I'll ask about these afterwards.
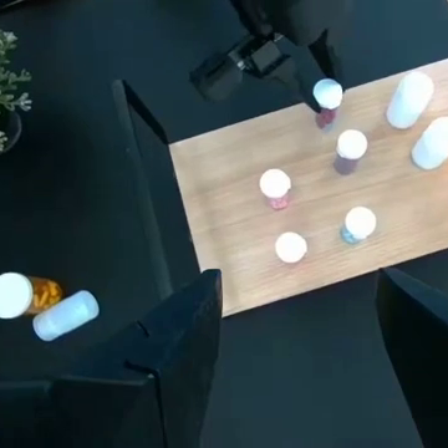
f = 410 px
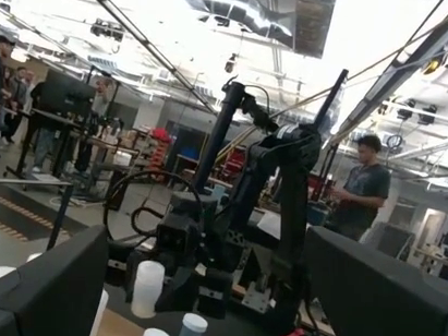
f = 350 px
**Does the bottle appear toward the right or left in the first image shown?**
Right

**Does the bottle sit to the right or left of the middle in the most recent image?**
Left

